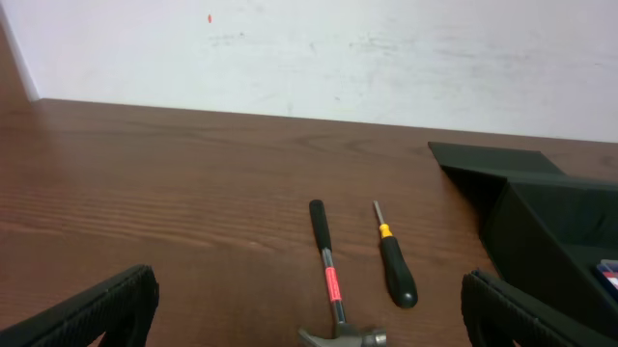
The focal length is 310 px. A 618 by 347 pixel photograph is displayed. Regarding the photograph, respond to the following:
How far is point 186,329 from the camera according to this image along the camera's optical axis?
24.7 cm

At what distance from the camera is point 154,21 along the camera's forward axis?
534mm

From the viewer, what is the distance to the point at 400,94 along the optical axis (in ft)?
1.878

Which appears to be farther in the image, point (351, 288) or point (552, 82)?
point (552, 82)

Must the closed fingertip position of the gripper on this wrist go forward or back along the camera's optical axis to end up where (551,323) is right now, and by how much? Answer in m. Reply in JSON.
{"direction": "back", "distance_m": 0.033}

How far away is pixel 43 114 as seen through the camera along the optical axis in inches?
22.67

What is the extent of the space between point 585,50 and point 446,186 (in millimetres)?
352

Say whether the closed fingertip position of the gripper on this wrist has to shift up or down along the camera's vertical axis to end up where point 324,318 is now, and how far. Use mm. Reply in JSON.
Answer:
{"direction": "down", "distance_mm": 88}

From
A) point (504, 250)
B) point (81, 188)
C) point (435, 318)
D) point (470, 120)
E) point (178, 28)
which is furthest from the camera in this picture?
point (470, 120)

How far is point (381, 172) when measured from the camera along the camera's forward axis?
465 mm

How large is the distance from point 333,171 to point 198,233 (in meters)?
0.209

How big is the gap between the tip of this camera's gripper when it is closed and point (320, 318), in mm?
189

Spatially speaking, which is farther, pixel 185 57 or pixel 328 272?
pixel 185 57

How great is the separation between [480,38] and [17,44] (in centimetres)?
82.6

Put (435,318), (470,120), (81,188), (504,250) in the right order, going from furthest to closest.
(470,120), (81,188), (504,250), (435,318)

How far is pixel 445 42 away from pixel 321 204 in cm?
36.3

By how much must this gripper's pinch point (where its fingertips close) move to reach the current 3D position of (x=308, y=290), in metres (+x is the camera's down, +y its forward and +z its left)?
(0.073, 0.190, 0.002)

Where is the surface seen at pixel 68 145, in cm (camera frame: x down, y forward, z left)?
(-4.5, 48.5, 38.0)

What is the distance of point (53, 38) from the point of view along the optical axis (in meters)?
0.568

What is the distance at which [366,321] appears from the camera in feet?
0.860

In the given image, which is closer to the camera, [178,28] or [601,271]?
[601,271]

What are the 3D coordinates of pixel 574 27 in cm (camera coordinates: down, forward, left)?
(-23.5, 49.7, -42.1)

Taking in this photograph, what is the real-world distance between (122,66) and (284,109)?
31.2 cm

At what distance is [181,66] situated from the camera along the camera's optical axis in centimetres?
57.0

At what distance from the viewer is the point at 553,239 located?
24.5 centimetres

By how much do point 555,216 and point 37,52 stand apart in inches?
33.93

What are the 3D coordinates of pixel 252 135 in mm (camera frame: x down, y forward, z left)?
(-67, 544, 102)
